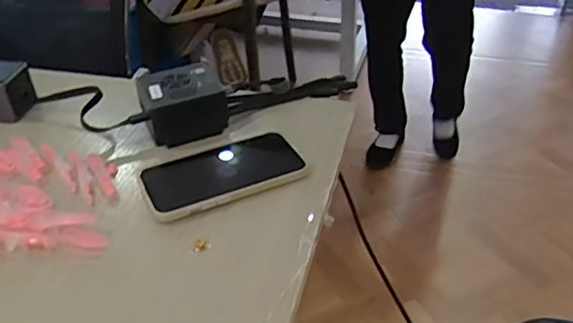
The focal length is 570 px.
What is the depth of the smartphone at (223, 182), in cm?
51.3
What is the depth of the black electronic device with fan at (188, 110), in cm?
57.5
